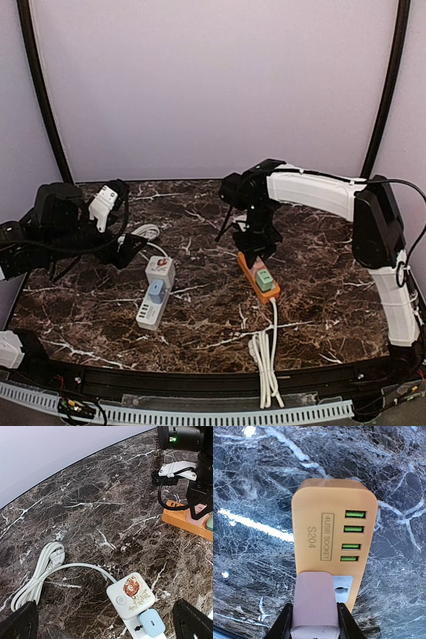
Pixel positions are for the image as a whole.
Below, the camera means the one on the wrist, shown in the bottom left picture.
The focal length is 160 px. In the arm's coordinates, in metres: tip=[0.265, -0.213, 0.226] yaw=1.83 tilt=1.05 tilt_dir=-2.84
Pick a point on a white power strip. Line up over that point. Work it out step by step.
White power strip: pixel (133, 594)
Going straight down, the gripper lands at: (116, 622)
Gap right in the image ≈ 0.027 m
Gap up in the image ≈ 0.035 m
Image right, in the arm's axes = (cos(yaw), sin(yaw)) = (cos(1.83), sin(1.83)) = (-0.256, 0.967)
Image up, in the arm's axes = (-sin(yaw), cos(yaw)) = (-0.967, -0.256)
Move = gap right * image right + gap up * image up = 0.027 * (-0.256, 0.967) + 0.035 * (-0.967, -0.256) = (-0.041, 0.017) m
Goal = tip + move = (0.265, -0.213) + (-0.041, 0.017) = (0.224, -0.196) m
Distance to move = sqrt((-0.041)^2 + 0.017^2) = 0.044 m
Lined up before moving (within 0.02 m)? 0.044 >= 0.02, so no
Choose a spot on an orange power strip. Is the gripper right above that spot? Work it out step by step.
Orange power strip: pixel (181, 517)
Going straight down, the gripper lands at: (116, 622)
Gap right in the image ≈ 0.161 m
Gap up in the image ≈ 0.208 m
Image right, in the arm's axes = (cos(yaw), sin(yaw)) = (cos(1.83), sin(1.83)) = (-0.256, 0.967)
Image up, in the arm's axes = (-sin(yaw), cos(yaw)) = (-0.967, -0.256)
Move = gap right * image right + gap up * image up = 0.161 * (-0.256, 0.967) + 0.208 * (-0.967, -0.256) = (-0.242, 0.102) m
Goal = tip + move = (0.265, -0.213) + (-0.242, 0.102) = (0.023, -0.111) m
Distance to move = sqrt((-0.242)^2 + 0.102^2) = 0.263 m
Lined up (within 0.02 m)? 0.263 >= 0.02, so no
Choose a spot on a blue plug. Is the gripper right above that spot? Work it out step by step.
Blue plug: pixel (152, 622)
Going straight down, the gripper lands at: (116, 622)
Gap right in the image ≈ 0.052 m
Gap up in the image ≈ -0.007 m
Image right, in the arm's axes = (cos(yaw), sin(yaw)) = (cos(1.83), sin(1.83)) = (-0.256, 0.967)
Image up, in the arm's axes = (-sin(yaw), cos(yaw)) = (-0.967, -0.256)
Move = gap right * image right + gap up * image up = 0.052 * (-0.256, 0.967) + (-0.007) * (-0.967, -0.256) = (-0.007, 0.052) m
Goal = tip + move = (0.265, -0.213) + (-0.007, 0.052) = (0.258, -0.161) m
Distance to move = sqrt((-0.007)^2 + 0.052^2) = 0.052 m
Lined up (within 0.02 m)? 0.052 >= 0.02, so no
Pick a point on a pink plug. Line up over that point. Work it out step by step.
Pink plug: pixel (199, 510)
Going straight down, the gripper lands at: (116, 622)
Gap right in the image ≈ 0.185 m
Gap up in the image ≈ 0.191 m
Image right, in the arm's axes = (cos(yaw), sin(yaw)) = (cos(1.83), sin(1.83)) = (-0.256, 0.967)
Image up, in the arm's axes = (-sin(yaw), cos(yaw)) = (-0.967, -0.256)
Move = gap right * image right + gap up * image up = 0.185 * (-0.256, 0.967) + 0.191 * (-0.967, -0.256) = (-0.232, 0.130) m
Goal = tip + move = (0.265, -0.213) + (-0.232, 0.130) = (0.033, -0.083) m
Distance to move = sqrt((-0.232)^2 + 0.130^2) = 0.266 m
Lined up before moving (within 0.02 m)? 0.266 >= 0.02, so no
